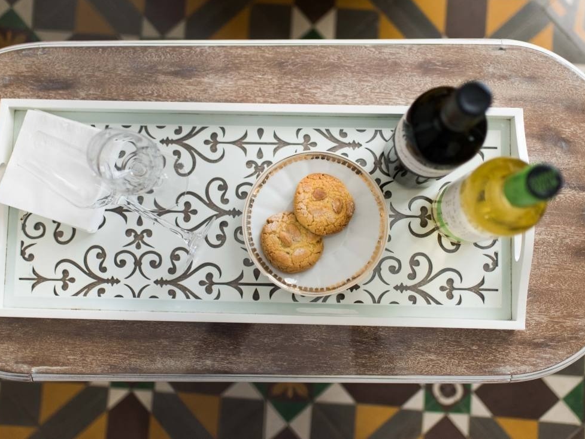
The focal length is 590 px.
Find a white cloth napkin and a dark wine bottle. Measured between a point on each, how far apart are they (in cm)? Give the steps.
White cloth napkin: pixel (35, 188), depth ≈ 66.7 cm
Dark wine bottle: pixel (438, 133), depth ≈ 52.3 cm
Offset in the image plane ≈ 41.3 cm
Depth offset = 66.7 − 52.3 = 14.4 cm
Total distance = √(offset in the image plane² + depth offset²) = √(41.3² + 14.4²) = 43.7 cm
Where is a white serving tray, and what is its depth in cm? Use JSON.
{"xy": [224, 263], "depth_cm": 67.1}
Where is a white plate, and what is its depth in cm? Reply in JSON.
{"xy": [339, 246], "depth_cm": 62.9}
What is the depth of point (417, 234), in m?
0.664
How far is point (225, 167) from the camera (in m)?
0.683
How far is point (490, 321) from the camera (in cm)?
64.1
